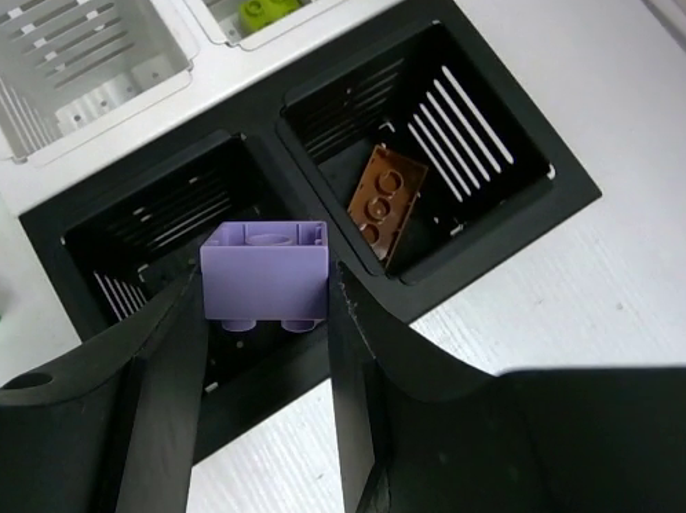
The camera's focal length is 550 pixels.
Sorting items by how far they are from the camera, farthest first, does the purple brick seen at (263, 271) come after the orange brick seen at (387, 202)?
yes

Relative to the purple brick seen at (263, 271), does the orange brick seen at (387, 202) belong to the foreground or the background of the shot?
the background

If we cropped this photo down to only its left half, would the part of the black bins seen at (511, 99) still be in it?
no

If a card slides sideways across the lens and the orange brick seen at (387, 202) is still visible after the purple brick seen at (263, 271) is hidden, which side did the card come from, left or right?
left

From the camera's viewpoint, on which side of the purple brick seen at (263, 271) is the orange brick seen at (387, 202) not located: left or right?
left

